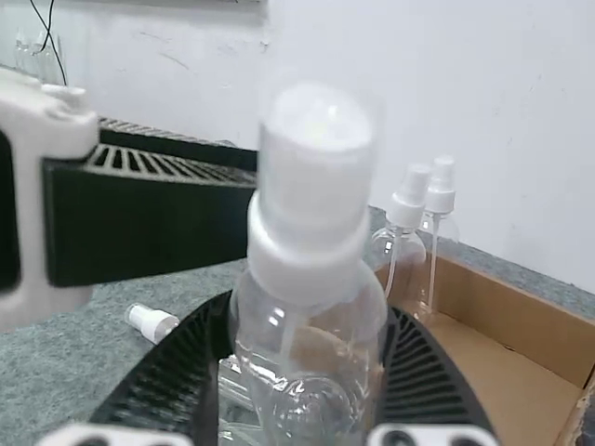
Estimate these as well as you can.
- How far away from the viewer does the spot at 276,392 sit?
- Depth: 125 mm.
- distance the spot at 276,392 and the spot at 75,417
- I'd say 199 mm.
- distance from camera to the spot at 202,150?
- I'd say 141 mm.
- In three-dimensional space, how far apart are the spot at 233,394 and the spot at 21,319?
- It's about 214 mm.
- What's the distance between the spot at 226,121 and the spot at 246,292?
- Looks like 697 mm.
